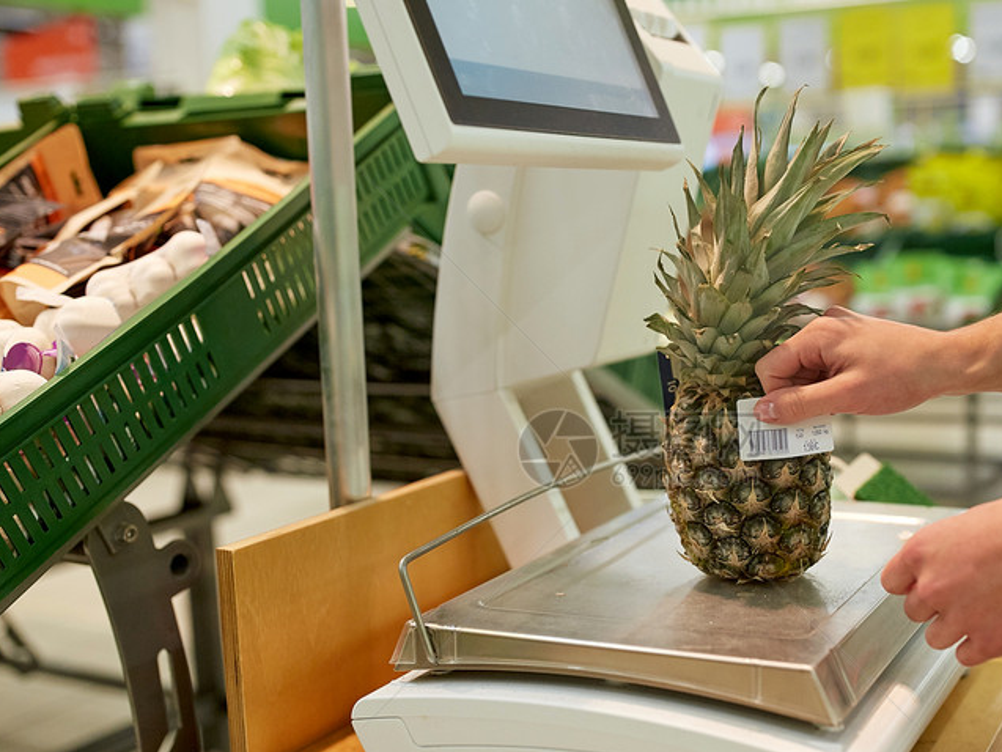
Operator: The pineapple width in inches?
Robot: approximately 3.8 inches
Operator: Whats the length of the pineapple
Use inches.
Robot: approximately 12.4 inches
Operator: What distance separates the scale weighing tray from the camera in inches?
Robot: approximately 42.4 inches
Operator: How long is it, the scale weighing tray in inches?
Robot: approximately 12.7 inches
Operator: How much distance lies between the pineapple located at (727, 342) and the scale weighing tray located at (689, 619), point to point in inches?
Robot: approximately 7.2 inches
